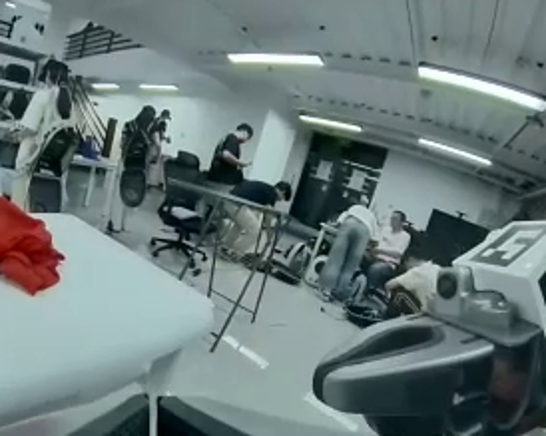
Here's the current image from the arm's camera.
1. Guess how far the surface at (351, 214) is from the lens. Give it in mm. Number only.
3614
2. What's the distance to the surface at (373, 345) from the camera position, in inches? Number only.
8.3
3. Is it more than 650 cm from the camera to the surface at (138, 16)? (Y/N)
N
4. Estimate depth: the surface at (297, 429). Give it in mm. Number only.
1330
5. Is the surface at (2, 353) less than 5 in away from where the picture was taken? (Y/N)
N
